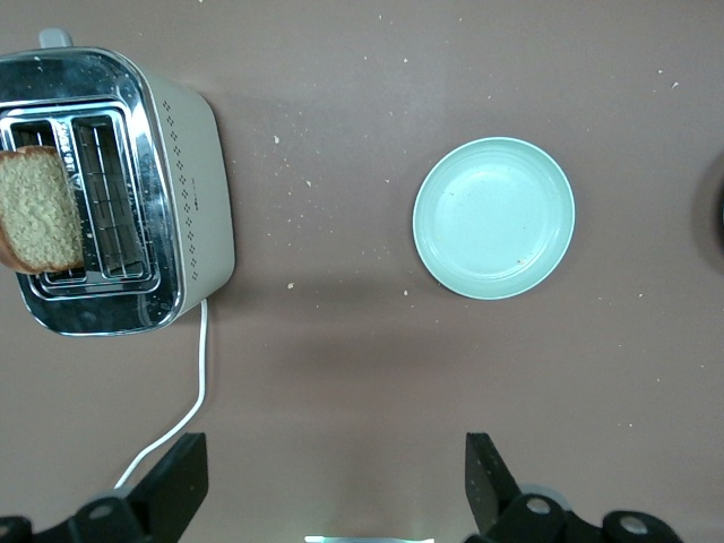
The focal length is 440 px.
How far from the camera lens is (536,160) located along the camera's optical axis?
527 millimetres

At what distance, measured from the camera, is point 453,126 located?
1.751ft

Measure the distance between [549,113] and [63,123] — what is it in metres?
0.51

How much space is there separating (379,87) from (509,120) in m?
0.16

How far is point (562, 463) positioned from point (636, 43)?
0.56 m

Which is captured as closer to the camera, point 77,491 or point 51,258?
point 51,258

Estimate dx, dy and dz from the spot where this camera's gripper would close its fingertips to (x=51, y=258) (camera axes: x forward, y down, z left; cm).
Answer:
(20.9, -7.7, 26.0)

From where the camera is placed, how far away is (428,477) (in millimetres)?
642

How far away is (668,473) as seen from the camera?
637 millimetres

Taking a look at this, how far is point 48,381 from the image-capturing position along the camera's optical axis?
24.10 inches

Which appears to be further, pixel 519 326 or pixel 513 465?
pixel 513 465

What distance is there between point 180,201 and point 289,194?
0.571 ft

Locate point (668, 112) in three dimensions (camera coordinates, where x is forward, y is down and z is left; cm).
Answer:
(52.9, -19.9, -36.8)

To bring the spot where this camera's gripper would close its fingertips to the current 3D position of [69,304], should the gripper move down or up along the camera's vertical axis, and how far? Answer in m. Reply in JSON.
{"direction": "up", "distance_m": 0.036}

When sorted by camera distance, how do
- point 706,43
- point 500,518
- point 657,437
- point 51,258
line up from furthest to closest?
point 657,437 → point 706,43 → point 51,258 → point 500,518

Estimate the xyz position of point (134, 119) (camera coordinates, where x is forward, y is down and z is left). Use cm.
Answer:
(36.3, -13.1, 19.3)

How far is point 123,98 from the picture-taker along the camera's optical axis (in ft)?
1.18

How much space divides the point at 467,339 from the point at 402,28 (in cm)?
39.7

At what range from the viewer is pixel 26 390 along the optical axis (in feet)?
2.02

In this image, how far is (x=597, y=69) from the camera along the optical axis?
51.9 cm

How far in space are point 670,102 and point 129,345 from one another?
29.98 inches

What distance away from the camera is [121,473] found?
64.4 centimetres

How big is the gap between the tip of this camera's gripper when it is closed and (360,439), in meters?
0.49

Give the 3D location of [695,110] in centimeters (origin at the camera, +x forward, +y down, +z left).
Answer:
(52.8, -20.1, -40.0)

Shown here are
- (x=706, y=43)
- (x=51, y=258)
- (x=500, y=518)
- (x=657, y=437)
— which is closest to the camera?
(x=500, y=518)

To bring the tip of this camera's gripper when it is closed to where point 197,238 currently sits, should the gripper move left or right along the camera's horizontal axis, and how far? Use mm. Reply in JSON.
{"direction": "left", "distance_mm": 156}

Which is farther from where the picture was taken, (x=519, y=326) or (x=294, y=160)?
(x=519, y=326)
